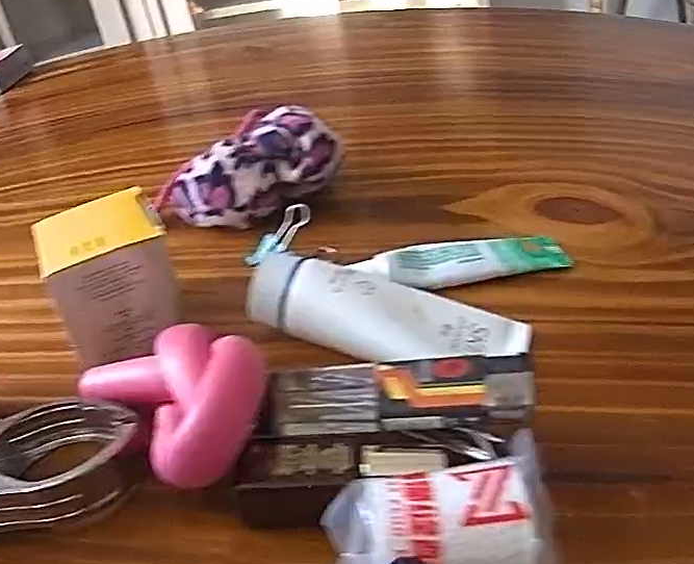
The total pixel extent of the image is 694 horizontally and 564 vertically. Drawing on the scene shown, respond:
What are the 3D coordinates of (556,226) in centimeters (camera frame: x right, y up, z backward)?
(10.0, 2.9, -29.4)

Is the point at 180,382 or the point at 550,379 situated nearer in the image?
the point at 180,382

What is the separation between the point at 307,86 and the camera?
473 mm

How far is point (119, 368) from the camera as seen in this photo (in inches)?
7.54

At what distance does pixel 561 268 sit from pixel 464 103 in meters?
0.194

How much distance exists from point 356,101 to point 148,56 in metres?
0.304

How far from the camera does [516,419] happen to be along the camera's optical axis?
0.168m

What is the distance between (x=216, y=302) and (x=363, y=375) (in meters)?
0.100

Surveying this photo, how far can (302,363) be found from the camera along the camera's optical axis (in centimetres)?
22.9

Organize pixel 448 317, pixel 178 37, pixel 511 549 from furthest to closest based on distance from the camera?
pixel 178 37 > pixel 448 317 > pixel 511 549

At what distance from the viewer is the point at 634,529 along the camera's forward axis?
0.545ft

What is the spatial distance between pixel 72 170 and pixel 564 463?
356 millimetres

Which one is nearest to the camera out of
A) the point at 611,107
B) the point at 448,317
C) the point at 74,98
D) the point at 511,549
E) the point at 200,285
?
the point at 511,549

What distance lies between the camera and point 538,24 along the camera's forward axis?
0.602m

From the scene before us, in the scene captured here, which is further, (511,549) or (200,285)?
(200,285)

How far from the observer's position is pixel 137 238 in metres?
0.208

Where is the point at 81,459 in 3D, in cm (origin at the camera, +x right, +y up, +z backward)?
(-8.6, -5.8, -19.1)

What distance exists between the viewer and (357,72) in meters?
0.494

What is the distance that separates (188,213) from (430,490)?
0.200m

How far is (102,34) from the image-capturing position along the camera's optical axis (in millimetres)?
1514

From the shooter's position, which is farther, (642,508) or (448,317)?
(448,317)

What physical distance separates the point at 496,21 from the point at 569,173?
345 mm

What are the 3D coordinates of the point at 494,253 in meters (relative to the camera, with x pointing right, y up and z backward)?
(0.062, 0.013, -0.262)
